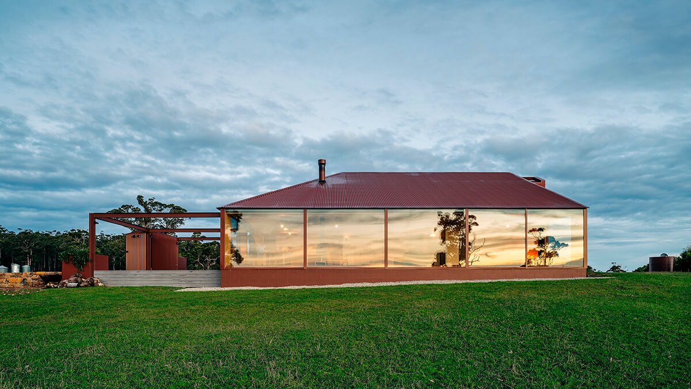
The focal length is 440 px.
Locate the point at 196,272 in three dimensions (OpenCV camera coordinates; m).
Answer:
(-6.70, 3.50, 19.92)

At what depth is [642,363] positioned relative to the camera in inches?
243

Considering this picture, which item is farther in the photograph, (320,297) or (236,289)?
(236,289)

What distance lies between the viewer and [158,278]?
19.5 metres

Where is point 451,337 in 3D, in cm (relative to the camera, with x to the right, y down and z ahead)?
(176, 238, 734)

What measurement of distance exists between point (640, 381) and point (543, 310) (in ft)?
11.6

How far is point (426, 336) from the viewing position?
7.47 meters

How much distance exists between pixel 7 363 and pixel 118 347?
1462mm

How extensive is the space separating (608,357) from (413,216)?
12.0 metres

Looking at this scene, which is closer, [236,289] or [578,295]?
[578,295]

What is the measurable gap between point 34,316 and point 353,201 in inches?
447

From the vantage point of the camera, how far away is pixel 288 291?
1419cm

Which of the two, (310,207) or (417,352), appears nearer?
(417,352)

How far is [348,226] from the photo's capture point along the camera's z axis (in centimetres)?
1822

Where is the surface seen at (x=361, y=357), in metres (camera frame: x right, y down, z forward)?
(0.24, 2.37, 6.45)

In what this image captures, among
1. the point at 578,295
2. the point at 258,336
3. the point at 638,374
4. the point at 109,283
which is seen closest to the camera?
the point at 638,374

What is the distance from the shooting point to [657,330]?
758 centimetres

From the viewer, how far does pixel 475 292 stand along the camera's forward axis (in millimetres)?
12234

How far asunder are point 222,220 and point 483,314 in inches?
471

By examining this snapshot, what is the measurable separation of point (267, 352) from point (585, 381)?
439cm

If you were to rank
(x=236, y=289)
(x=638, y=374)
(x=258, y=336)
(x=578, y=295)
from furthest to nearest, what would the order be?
1. (x=236, y=289)
2. (x=578, y=295)
3. (x=258, y=336)
4. (x=638, y=374)

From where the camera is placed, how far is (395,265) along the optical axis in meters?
18.0

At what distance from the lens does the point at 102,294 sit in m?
15.3
